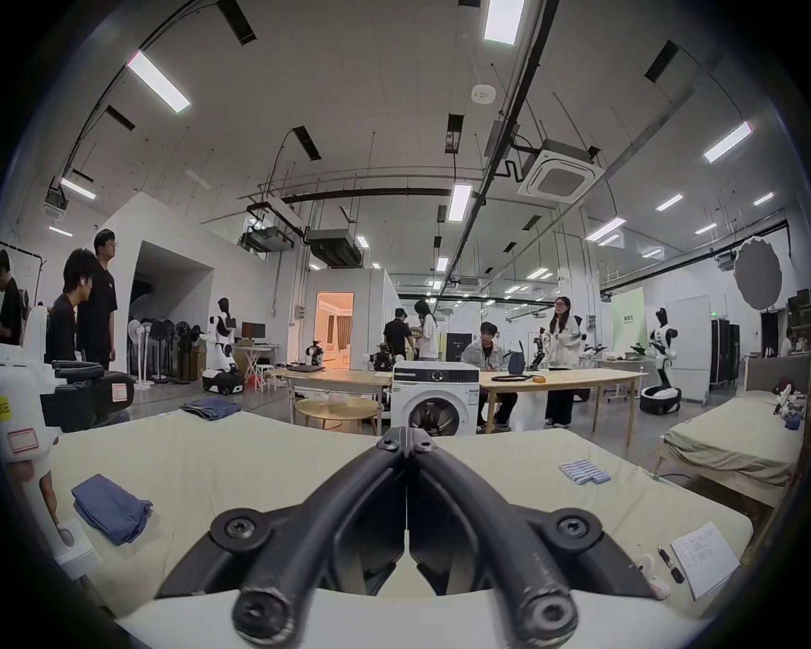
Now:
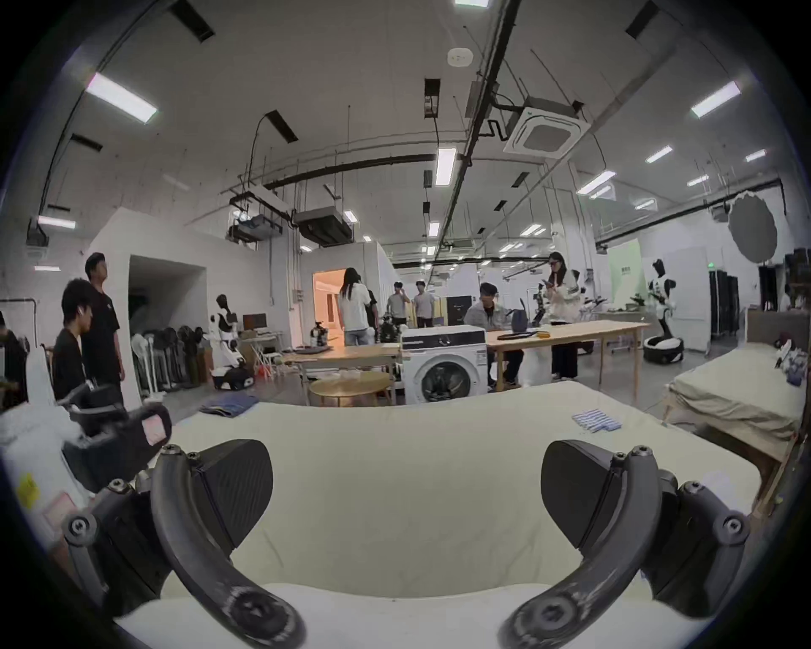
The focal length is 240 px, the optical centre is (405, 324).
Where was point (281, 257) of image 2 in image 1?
[288, 271]
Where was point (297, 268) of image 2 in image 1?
[303, 284]
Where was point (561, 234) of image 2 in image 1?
[567, 279]
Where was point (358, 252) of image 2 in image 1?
[365, 277]
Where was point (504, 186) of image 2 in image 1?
[516, 228]
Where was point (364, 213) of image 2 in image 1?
[376, 240]
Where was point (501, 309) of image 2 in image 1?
[499, 350]
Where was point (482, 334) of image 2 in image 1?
[476, 373]
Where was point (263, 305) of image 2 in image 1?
[264, 315]
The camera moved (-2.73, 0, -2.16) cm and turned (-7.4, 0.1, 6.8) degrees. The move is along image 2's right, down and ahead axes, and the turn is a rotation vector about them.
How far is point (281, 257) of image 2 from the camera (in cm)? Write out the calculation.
In image 1: (288, 271)
Lens distortion: too large to triangulate
Depth ≈ 583.8 cm
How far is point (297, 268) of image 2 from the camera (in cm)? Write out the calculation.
In image 1: (303, 284)
Lens distortion: too large to triangulate
Depth ≈ 637.6 cm
